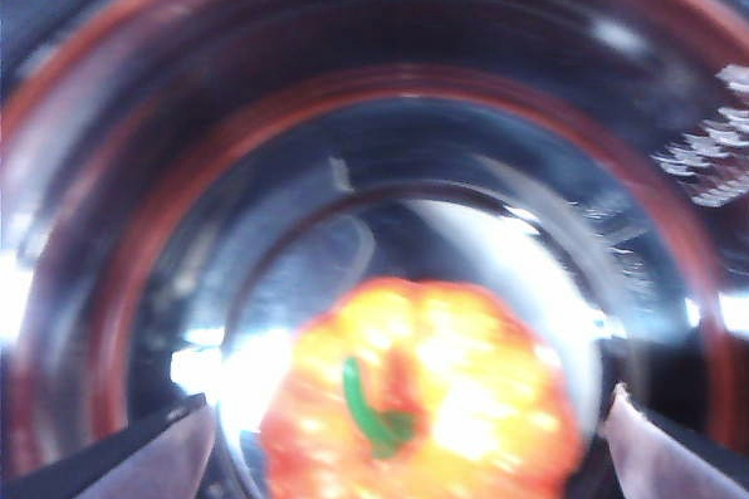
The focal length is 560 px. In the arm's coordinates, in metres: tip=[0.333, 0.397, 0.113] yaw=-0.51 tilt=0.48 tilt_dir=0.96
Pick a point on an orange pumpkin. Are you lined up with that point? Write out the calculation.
Orange pumpkin: pixel (427, 451)
Spot straight below the gripper: (411, 406)
Gap right in the picture ≈ 0.003 m
Gap up in the picture ≈ -0.009 m
Picture right, in the arm's axes = (cos(yaw), sin(yaw)) = (cos(-0.51), sin(-0.51)) = (0.873, -0.488)
Picture up, in the arm's axes = (-sin(yaw), cos(yaw)) = (0.488, 0.873)
Move = gap right * picture right + gap up * picture up = 0.003 * (0.873, -0.488) + (-0.009) * (0.488, 0.873) = (-0.002, -0.009) m
New position = tip + move = (0.333, 0.397) + (-0.002, -0.009) = (0.331, 0.388) m
Distance to move = sqrt((-0.002)^2 + (-0.009)^2) = 0.009 m
Lined up (within 0.02 m)? 0.009 < 0.02, so yes
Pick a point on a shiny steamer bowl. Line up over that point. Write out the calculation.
Shiny steamer bowl: pixel (654, 148)
Spot straight below the gripper: (411, 406)
Gap right in the picture ≈ 0.066 m
Gap up in the picture ≈ 0.069 m
Picture right, in the arm's axes = (cos(yaw), sin(yaw)) = (cos(-0.51), sin(-0.51)) = (0.873, -0.488)
Picture up, in the arm's axes = (-sin(yaw), cos(yaw)) = (0.488, 0.873)
Move = gap right * picture right + gap up * picture up = 0.066 * (0.873, -0.488) + 0.069 * (0.488, 0.873) = (0.091, 0.028) m
New position = tip + move = (0.333, 0.397) + (0.091, 0.028) = (0.424, 0.425) m
Distance to move = sqrt(0.091^2 + 0.028^2) = 0.095 m
Lined up before moving (within 0.02 m)? 0.095 >= 0.02, so no
